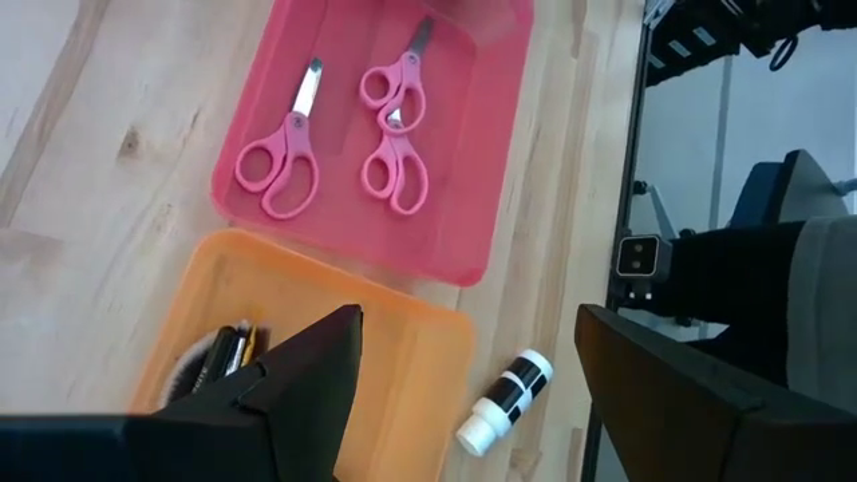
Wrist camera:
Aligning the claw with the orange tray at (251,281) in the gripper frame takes 0.133 m left and 0.068 m down.
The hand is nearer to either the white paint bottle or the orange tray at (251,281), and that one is the orange tray.
